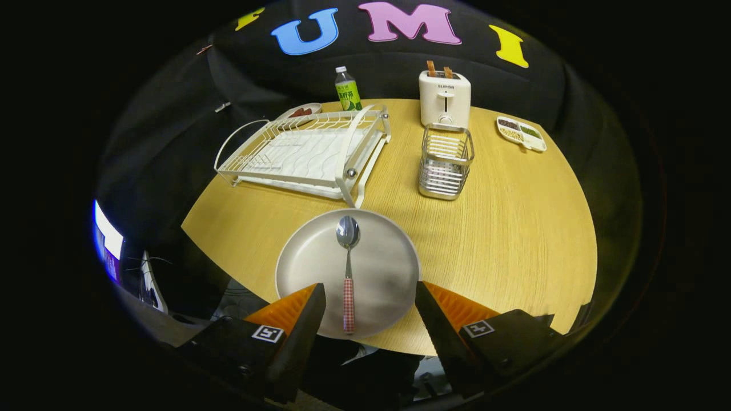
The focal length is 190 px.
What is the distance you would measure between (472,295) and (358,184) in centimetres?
25.5

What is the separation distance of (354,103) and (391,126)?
140 mm

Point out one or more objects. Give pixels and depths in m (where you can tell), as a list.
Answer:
- white dish rack [302,151]: 0.423 m
- round wooden table [514,228]: 0.220 m
- spoon [348,268]: 0.239 m
- divided snack dish [521,134]
- plate [320,259]: 0.259 m
- wire basket [446,162]

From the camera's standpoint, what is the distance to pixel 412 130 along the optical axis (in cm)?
41.3

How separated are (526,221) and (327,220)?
32.3cm

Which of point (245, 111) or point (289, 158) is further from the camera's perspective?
point (245, 111)

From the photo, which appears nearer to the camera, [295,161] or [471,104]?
[295,161]

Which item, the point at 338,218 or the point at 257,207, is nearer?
the point at 338,218

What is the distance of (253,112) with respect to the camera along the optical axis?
2.502 ft

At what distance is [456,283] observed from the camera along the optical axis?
0.650 feet

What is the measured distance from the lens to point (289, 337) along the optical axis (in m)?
0.067

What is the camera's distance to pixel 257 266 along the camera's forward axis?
272 mm

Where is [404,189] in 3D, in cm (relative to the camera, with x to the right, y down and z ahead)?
(5.7, -4.5, 30.4)

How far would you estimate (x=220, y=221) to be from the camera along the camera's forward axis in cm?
36.6

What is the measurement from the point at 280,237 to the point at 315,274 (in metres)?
0.109

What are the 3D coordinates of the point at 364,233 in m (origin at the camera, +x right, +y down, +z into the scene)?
(-0.009, 0.033, 0.268)

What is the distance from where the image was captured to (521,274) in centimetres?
17.7

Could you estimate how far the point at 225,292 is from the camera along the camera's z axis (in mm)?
1059
